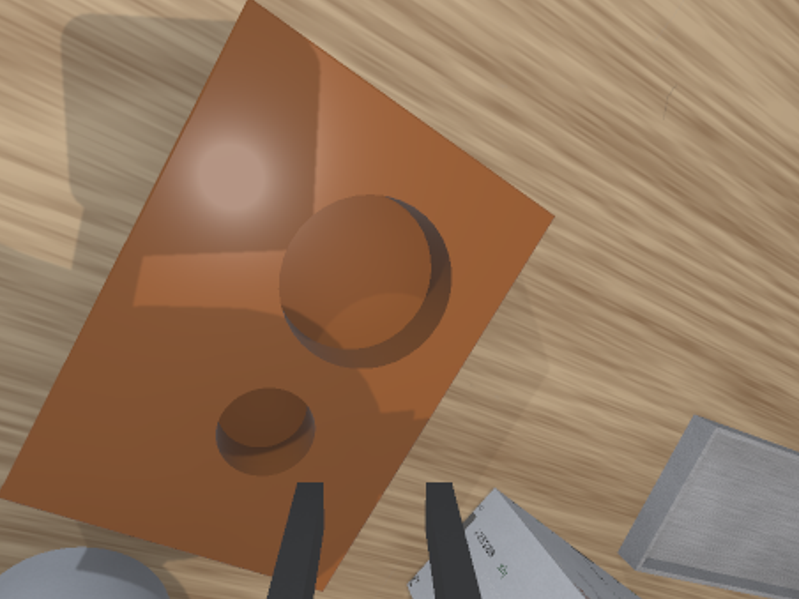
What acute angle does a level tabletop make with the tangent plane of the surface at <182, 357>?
0°
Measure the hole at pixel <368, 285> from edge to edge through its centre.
3.9 centimeters
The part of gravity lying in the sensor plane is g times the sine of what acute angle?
22°
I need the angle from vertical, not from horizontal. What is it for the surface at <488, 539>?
0°
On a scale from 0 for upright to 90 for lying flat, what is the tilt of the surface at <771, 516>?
90°
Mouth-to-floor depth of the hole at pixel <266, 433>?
1.4 centimeters
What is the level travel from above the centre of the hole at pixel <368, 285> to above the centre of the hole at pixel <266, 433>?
4.1 centimeters
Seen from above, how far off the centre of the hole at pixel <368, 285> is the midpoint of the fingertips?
4.1 centimeters
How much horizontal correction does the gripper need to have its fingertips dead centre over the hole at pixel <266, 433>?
2.1 centimeters
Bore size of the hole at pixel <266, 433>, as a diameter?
2.2 centimeters
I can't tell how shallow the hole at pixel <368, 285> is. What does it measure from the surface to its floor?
1.4 centimeters
